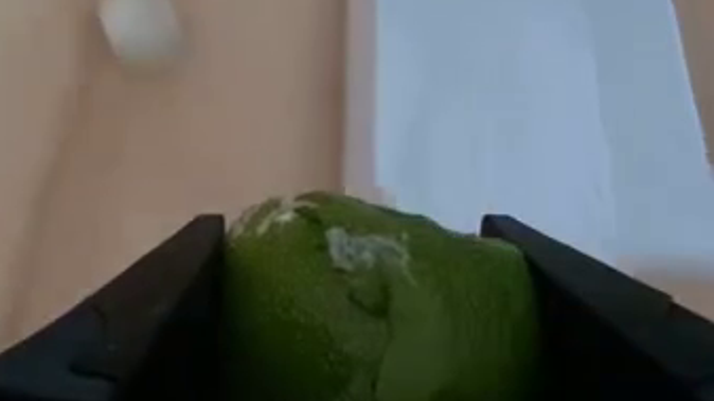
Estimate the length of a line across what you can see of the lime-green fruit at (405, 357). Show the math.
Real size ≈ 3.8 cm
Opposite edges: (224, 346), (535, 365)
Apparent size = sqrt((535 - 224)^2 + (365 - 346)^2) = 312 px
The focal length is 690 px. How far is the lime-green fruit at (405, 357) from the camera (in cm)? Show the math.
Depth = focal length * real size / apparent size = 690 * 3.8 / 312 = 8.4 cm
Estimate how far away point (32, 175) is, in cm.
27.5
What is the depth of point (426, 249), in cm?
8.4
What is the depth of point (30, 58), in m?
0.30
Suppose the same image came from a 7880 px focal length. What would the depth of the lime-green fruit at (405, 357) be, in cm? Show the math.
Depth = focal length * real size / apparent size = 7880 * 3.8 / 312 = 96.0 cm
